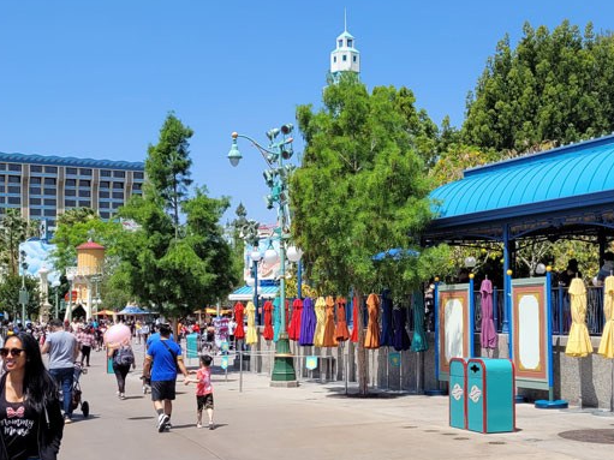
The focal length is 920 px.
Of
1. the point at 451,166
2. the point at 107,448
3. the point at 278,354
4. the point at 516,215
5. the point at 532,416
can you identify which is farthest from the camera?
the point at 451,166

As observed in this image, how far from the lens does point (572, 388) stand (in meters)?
17.7

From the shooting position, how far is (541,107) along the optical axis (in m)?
44.6

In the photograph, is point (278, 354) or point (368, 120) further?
point (278, 354)

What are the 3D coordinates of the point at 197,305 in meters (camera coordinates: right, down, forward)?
(-3.85, 2.69, 32.78)

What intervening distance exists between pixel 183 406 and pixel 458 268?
35.0ft

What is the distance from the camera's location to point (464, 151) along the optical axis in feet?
142

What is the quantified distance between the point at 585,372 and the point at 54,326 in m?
11.5

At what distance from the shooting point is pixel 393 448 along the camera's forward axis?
12.1m

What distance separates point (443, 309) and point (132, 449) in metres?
9.56

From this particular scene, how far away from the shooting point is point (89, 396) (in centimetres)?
2321

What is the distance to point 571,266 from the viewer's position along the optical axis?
63.8 ft

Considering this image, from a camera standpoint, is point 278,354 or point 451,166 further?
point 451,166

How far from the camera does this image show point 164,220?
3277 cm

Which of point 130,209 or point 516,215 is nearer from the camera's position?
point 516,215

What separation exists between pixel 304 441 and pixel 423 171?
9899 mm

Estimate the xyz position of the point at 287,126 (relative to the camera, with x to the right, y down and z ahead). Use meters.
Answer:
(-0.59, -3.24, 29.69)

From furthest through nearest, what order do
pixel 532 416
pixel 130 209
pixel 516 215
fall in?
pixel 130 209
pixel 516 215
pixel 532 416

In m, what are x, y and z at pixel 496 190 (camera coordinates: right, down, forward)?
(4.20, -0.87, 20.38)

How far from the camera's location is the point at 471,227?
2164cm

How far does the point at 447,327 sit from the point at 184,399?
646cm

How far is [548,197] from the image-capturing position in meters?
18.4

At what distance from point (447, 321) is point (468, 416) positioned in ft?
21.4
